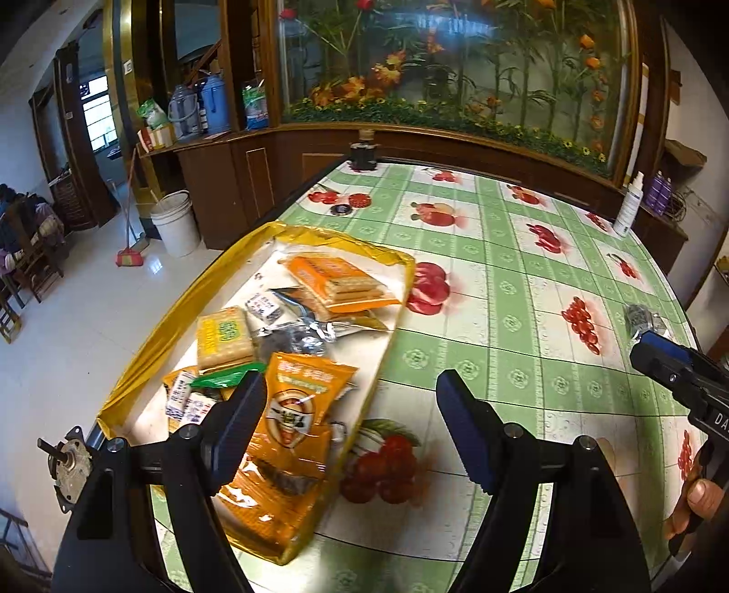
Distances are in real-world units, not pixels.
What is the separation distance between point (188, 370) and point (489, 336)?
0.283 metres

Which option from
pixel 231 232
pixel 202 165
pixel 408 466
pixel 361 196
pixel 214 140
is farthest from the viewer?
pixel 231 232

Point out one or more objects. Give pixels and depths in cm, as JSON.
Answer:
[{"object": "large orange bag", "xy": [292, 438], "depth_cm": 16.0}, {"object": "white bucket", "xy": [176, 224], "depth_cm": 152.6}, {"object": "small round lid", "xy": [342, 210], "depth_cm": 43.6}, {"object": "yellow-rimmed tray", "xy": [168, 333], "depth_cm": 22.0}, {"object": "silvery pack", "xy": [292, 338], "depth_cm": 23.1}, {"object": "yellow cracker pack", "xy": [223, 338], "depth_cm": 21.1}]

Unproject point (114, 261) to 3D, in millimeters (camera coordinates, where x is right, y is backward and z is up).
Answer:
(-1997, -1737, 319)

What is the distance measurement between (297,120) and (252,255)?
4.064 feet

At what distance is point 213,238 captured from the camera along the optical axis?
5.382 ft

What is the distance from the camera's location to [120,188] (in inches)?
97.79

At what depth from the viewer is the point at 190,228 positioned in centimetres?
162.8

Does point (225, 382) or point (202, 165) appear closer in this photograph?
point (225, 382)

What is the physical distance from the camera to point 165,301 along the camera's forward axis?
4.541 feet

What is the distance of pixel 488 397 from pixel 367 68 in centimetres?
134.2

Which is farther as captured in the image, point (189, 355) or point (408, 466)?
point (189, 355)

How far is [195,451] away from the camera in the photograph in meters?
0.063

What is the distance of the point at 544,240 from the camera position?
0.387 m

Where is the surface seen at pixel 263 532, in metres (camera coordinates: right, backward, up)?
(-0.054, -0.123, -0.144)

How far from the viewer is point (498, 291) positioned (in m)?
0.301

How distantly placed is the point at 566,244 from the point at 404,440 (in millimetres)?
442

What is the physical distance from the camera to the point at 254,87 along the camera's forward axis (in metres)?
1.076
